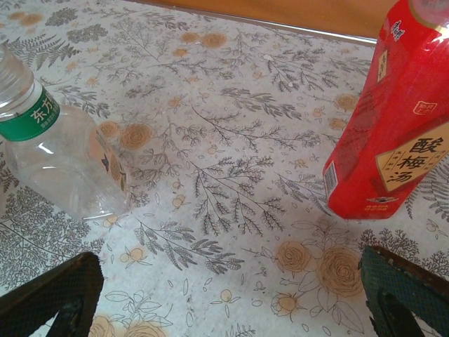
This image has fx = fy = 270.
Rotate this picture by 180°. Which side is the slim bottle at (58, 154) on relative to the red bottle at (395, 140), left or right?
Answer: Right.
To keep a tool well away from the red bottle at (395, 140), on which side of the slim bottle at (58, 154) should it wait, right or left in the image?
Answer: Left.
